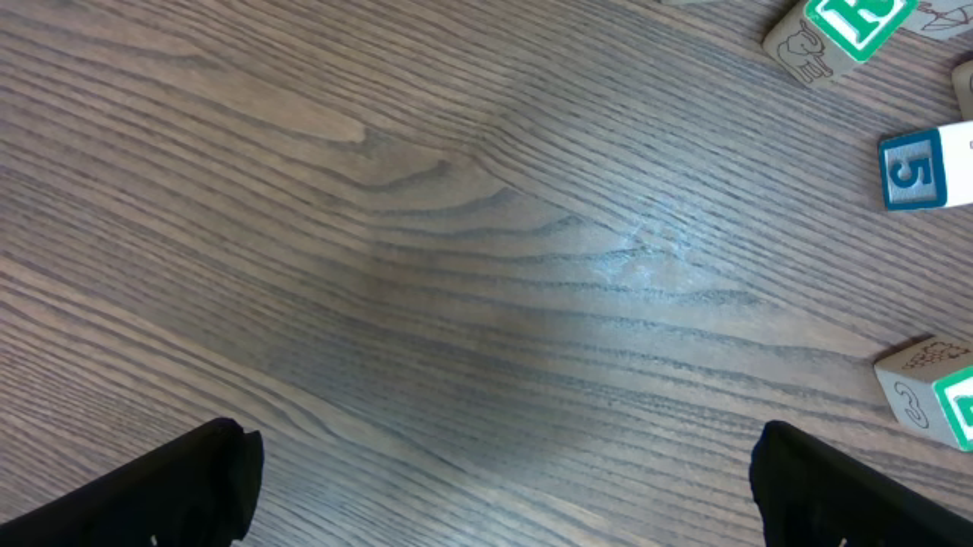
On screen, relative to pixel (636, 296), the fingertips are lower.
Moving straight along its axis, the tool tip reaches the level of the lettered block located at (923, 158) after 11 centimetres.
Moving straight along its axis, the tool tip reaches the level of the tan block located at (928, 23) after 15 centimetres.
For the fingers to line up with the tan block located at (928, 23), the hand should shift 18 centimetres to the right.
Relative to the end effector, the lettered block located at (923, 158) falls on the right.
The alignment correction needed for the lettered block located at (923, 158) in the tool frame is 16 centimetres to the right and 3 centimetres up.
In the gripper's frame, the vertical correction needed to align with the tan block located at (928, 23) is 8 centimetres up.
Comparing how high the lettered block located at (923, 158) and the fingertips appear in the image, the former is higher.
